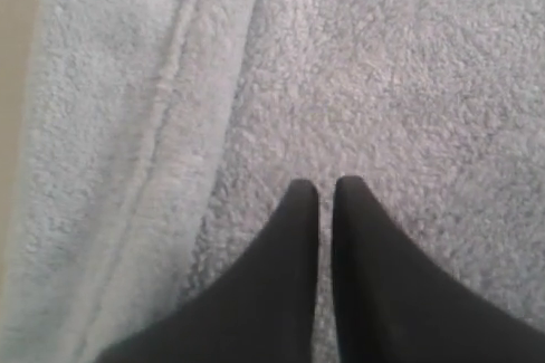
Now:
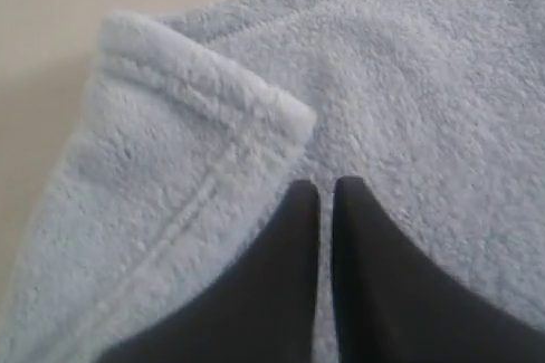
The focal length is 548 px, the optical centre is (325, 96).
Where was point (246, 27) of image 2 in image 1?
out of view
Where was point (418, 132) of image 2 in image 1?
out of view
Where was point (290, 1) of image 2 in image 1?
out of view
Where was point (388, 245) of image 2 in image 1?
on the gripper
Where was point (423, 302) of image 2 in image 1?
on the gripper
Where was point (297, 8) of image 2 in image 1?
out of view
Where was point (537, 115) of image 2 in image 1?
out of view
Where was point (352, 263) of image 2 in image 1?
on the gripper
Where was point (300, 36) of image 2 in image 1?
out of view
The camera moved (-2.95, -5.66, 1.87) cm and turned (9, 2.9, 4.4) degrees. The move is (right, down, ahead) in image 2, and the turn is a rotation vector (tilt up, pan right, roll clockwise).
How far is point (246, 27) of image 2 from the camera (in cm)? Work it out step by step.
Same point in image 1: out of view, so can't triangulate
Estimated depth ~ 23.7 cm
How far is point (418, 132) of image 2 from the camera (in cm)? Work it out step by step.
Same point in image 1: out of view, so can't triangulate
Estimated depth ~ 19.7 cm
